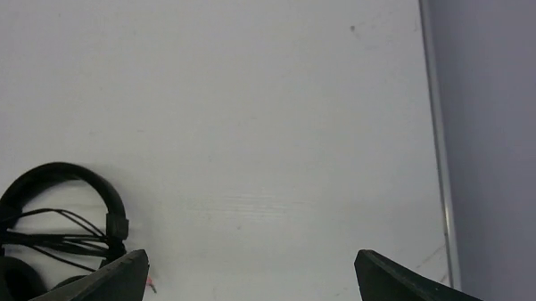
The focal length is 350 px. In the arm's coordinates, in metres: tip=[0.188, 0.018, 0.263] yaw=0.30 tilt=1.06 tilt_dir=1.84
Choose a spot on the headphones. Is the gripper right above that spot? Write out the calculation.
Headphones: at (2, 281)
Spot straight below the gripper: (240, 269)
Gap right in the picture ~ -0.241 m
Gap up in the picture ~ -0.011 m
Picture right, in the arm's axes = (cos(yaw), sin(yaw)) = (cos(0.30), sin(0.30)) = (0.955, 0.296)
Picture up, in the arm's axes = (-sin(yaw), cos(yaw)) = (-0.296, 0.955)
Move = gap right * picture right + gap up * picture up = -0.241 * (0.955, 0.296) + (-0.011) * (-0.296, 0.955) = (-0.227, -0.082) m
New position = tip + move = (0.188, 0.018) + (-0.227, -0.082) = (-0.039, -0.064) m
Length of the move = sqrt((-0.227)**2 + (-0.082)**2) = 0.241 m
Lined up (within 0.02 m)? 0.241 >= 0.02, so no
